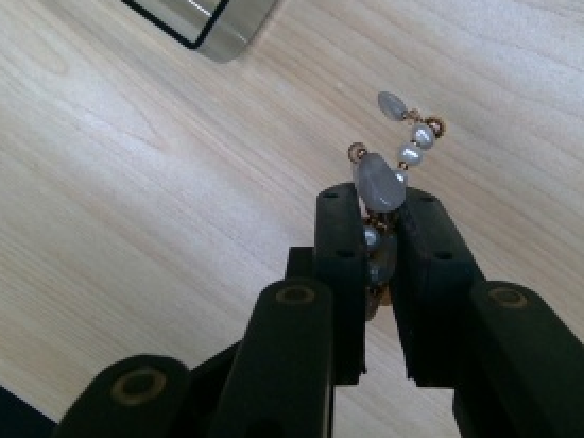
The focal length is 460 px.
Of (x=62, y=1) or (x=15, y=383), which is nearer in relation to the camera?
(x=62, y=1)

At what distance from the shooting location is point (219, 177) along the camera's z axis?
191 millimetres

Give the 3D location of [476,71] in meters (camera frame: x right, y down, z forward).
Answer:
(0.071, -0.057, 0.170)

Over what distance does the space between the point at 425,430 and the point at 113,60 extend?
0.662ft

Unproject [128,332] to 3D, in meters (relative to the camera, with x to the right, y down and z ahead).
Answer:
(-0.070, 0.049, 0.207)

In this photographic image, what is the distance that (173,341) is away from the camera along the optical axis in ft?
0.67

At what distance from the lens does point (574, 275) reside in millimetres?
178

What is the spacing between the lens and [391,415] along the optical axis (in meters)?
0.20

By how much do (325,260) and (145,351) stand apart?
156mm

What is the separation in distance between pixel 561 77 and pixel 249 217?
0.13 meters

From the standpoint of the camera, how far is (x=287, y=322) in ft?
0.22

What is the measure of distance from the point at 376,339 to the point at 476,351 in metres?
0.13

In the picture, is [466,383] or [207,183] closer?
[466,383]

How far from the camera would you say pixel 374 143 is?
180 millimetres

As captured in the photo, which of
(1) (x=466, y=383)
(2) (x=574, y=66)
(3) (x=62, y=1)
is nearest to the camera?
(1) (x=466, y=383)

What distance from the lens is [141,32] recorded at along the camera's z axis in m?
0.18

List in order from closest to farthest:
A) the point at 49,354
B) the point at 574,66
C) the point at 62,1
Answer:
the point at 574,66 → the point at 62,1 → the point at 49,354

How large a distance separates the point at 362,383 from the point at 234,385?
15.7 centimetres

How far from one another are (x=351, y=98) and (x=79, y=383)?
0.561 ft

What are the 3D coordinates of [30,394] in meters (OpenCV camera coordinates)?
(-0.115, 0.078, 0.219)

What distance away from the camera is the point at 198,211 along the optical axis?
0.19 m

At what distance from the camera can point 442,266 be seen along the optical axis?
7.4cm
